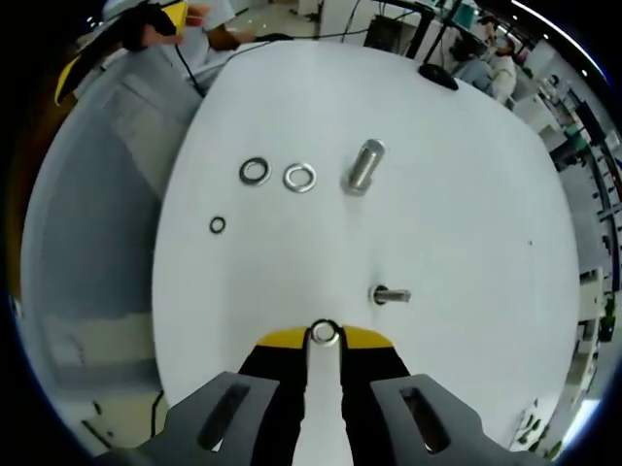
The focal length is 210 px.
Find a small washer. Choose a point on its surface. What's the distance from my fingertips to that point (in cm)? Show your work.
Where the fingertips would meet: pixel (324, 331), depth: about 12.5 cm
Small washer: pixel (298, 188), depth: about 20.6 cm
Forward = object depth - fingertip depth = 20.6 - 12.5 = 8.1 cm
Right of the fingertips: about -2.4 cm
Down from the fingertips: about -11.1 cm
Total distance = sqrt(forward^2 + right^2 + down^2) = sqrt(8.1^2 + (-2.4)^2 + (-11.1)^2) = 13.9 cm
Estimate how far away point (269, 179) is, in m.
0.207
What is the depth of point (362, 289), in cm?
18.7
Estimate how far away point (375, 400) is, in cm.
5.0
